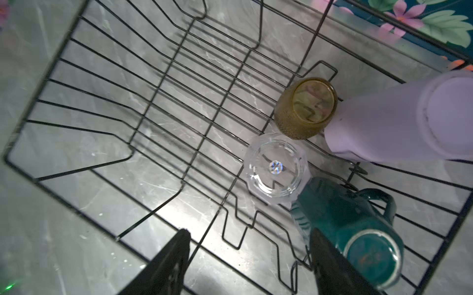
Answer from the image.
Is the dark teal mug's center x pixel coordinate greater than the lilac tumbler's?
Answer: no
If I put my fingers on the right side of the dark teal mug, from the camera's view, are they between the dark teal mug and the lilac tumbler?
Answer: yes
